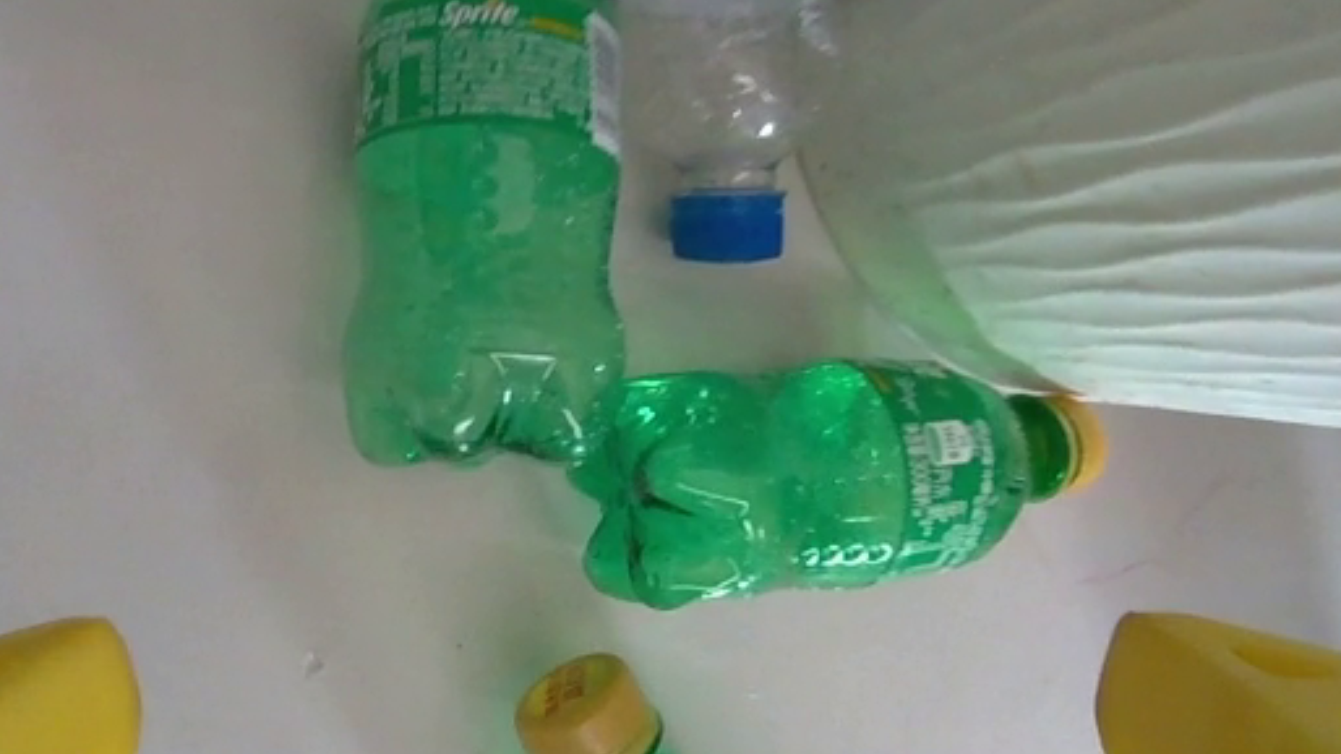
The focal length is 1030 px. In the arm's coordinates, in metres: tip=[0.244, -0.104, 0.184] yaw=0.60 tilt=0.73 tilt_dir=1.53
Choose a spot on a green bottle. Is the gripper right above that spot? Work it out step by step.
Green bottle: at (825, 473)
Going straight down, the gripper lands at: (281, 513)
Error right in the image ≈ 0.114 m
Error up in the image ≈ 0.008 m
Image right, in the arm's axes = (cos(yaw), sin(yaw)) = (cos(0.60), sin(0.60)) = (0.825, 0.565)
Image up, in the arm's axes = (-sin(yaw), cos(yaw)) = (-0.565, 0.825)
Move = error right * image right + error up * image up = 0.114 * (0.825, 0.565) + 0.008 * (-0.565, 0.825) = (0.090, 0.071) m
New position = tip + move = (0.244, -0.104) + (0.090, 0.071) = (0.334, -0.033) m
Length of the move = sqrt(0.090^2 + 0.071^2) = 0.115 m
Lined up (within 0.02 m)? 0.115 >= 0.02, so no
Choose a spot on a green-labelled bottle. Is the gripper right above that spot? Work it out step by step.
Green-labelled bottle: at (483, 330)
Going straight down, the gripper lands at: (281, 513)
Error right in the image ≈ 0.028 m
Error up in the image ≈ 0.039 m
Image right, in the arm's axes = (cos(yaw), sin(yaw)) = (cos(0.60), sin(0.60)) = (0.825, 0.565)
Image up, in the arm's axes = (-sin(yaw), cos(yaw)) = (-0.565, 0.825)
Move = error right * image right + error up * image up = 0.028 * (0.825, 0.565) + 0.039 * (-0.565, 0.825) = (0.001, 0.048) m
New position = tip + move = (0.244, -0.104) + (0.001, 0.048) = (0.245, -0.056) m
Length of the move = sqrt(0.001^2 + 0.048^2) = 0.048 m
Lined up (within 0.02 m)? 0.048 >= 0.02, so no
